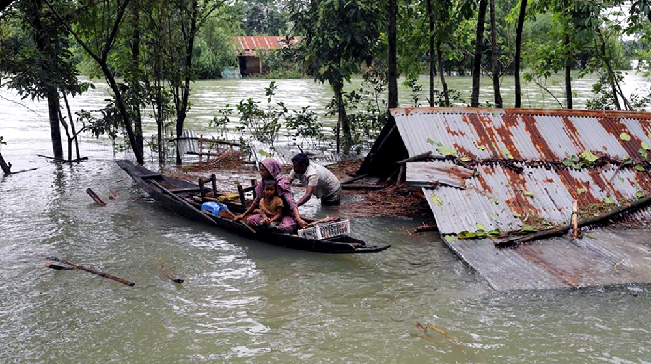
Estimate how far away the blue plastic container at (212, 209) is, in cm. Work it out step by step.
Opposite edges: (202, 204), (220, 211)
Real size ≈ 30.1 cm
Apparent size = √((220 - 202)² + (211 - 204)²) = 19 px
Focal length ≈ 600 px
Depth = focal length × real size / apparent size = 600 × 30.1 / 19 = 950.5 cm
